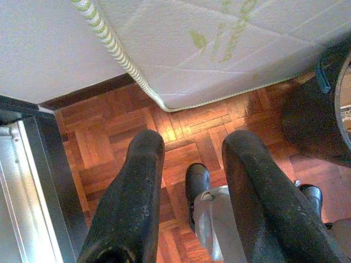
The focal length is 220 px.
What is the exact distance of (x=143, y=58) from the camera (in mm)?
219

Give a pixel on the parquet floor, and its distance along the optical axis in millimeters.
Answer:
(110, 137), 654 millimeters

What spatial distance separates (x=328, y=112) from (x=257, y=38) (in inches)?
7.49

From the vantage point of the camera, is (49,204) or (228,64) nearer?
(228,64)

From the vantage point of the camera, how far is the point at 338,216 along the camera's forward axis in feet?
1.985

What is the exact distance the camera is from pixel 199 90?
436mm

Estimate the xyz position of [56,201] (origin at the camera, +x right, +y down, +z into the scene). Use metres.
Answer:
(-0.300, 0.174, 0.539)

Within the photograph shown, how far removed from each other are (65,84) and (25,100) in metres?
0.113

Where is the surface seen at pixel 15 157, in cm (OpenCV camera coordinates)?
(-40.2, 6.5, 53.8)

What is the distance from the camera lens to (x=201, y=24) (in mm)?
189

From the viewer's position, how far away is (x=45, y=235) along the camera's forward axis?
0.515 metres

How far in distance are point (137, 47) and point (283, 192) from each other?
17.5 cm

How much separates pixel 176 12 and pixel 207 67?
0.136 metres

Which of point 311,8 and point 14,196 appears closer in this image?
point 311,8

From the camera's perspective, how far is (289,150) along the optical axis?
0.621 m

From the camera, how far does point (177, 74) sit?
28.9 centimetres

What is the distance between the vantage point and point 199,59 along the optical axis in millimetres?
261

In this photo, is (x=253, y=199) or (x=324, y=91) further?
(x=324, y=91)
